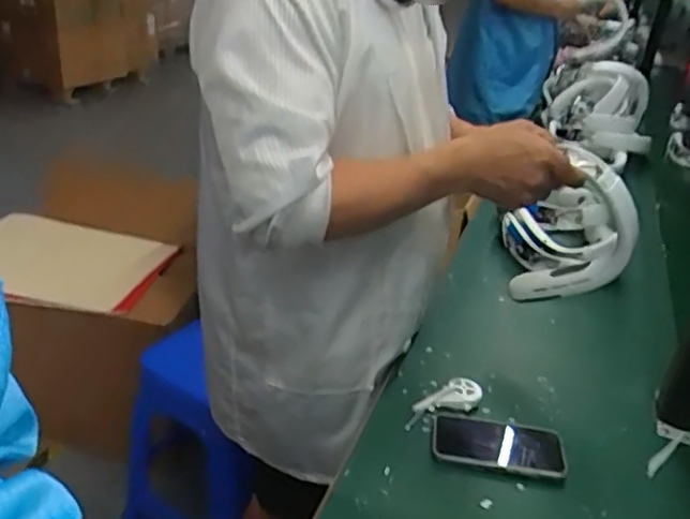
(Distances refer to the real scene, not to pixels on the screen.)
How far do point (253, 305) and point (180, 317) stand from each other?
1008 millimetres

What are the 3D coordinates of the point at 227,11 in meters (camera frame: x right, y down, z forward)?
(-0.121, -0.256, 0.662)

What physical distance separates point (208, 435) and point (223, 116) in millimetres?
803

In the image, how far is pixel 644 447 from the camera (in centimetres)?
79.3

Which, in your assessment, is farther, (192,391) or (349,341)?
(192,391)

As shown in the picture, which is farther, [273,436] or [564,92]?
[564,92]

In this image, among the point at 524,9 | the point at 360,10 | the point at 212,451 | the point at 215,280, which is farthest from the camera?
the point at 524,9

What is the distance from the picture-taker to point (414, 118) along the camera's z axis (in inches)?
30.97

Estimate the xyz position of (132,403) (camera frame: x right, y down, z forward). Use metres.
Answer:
(-0.441, 0.299, 1.332)

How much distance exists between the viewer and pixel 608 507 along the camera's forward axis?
71.3 centimetres

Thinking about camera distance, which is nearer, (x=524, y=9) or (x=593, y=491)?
(x=593, y=491)

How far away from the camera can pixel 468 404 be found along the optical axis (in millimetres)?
828

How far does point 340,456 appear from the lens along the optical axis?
89.0 centimetres

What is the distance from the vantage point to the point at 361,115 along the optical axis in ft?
2.391

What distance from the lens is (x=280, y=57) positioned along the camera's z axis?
66.0 centimetres

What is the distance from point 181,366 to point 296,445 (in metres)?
0.486

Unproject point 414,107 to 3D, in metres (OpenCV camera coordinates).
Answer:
(0.084, -0.185, 0.783)

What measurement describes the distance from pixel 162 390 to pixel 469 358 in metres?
0.700

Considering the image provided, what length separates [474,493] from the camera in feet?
2.332

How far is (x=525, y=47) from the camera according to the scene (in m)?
1.855

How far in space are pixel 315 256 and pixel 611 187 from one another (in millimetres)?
354

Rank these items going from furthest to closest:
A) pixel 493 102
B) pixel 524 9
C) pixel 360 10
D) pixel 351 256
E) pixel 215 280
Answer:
pixel 493 102 > pixel 524 9 > pixel 215 280 > pixel 351 256 > pixel 360 10

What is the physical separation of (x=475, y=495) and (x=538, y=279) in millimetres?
297
